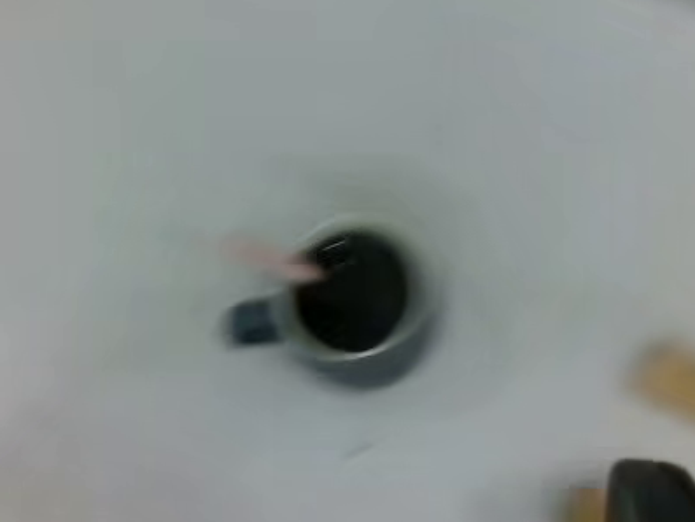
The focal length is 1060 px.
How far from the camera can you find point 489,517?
0.634 metres

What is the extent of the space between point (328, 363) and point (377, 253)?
70 millimetres

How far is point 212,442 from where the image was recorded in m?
0.654

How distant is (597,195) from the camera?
0.677 m

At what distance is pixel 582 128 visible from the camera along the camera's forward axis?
68.9 cm

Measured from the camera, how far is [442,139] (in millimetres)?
694

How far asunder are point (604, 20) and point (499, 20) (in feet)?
0.222

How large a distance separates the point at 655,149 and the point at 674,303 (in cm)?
9.9

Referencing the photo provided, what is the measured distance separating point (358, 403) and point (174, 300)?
0.444ft

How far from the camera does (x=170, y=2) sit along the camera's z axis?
735 mm

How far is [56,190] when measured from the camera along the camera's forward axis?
70.6 cm

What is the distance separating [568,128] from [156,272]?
0.281 metres

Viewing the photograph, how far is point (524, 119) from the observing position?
693mm

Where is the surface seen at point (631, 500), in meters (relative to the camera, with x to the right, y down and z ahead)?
(0.030, 0.025, 0.115)

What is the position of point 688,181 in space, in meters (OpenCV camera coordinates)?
(0.212, -0.050, 0.675)

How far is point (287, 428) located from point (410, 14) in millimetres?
288

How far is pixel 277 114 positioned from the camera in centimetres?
70.8

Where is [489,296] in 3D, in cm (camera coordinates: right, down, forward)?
(8.8, 2.2, 66.6)
